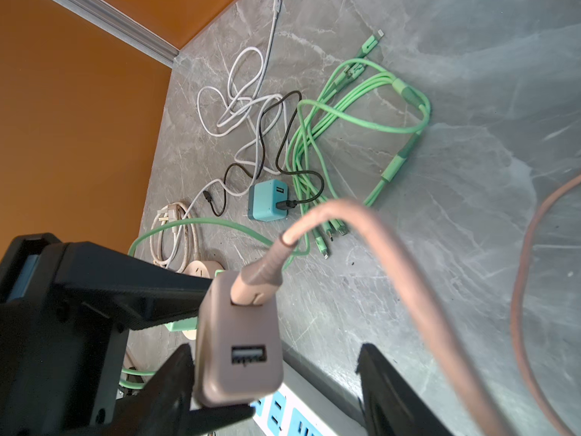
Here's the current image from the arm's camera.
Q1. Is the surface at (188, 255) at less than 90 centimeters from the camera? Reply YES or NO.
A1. YES

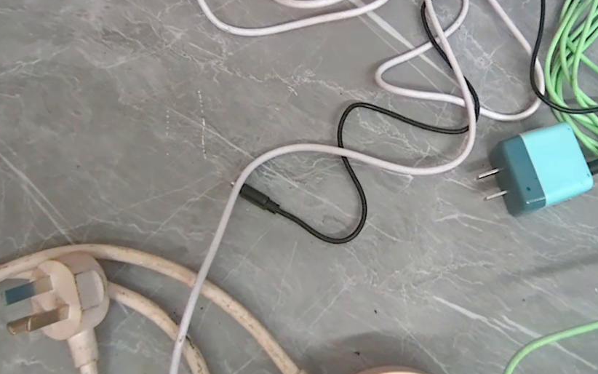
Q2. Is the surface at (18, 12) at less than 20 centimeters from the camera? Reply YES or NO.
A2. NO

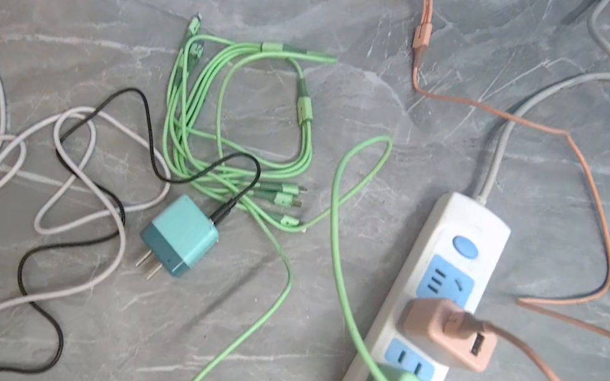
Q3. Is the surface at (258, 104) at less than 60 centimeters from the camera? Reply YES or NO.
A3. YES

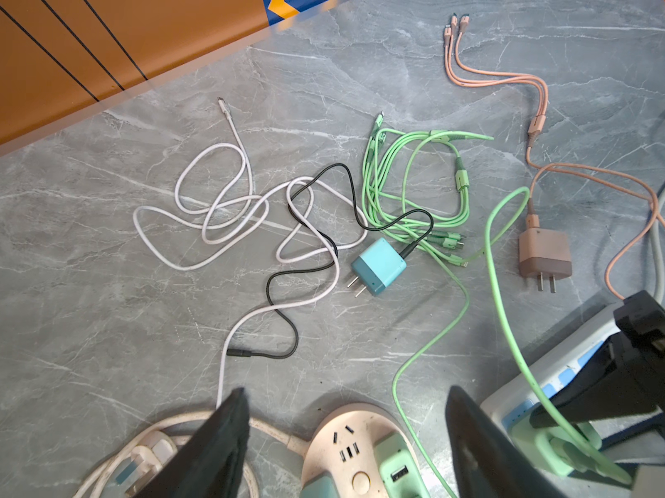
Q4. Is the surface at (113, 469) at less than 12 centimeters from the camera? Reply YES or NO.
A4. NO

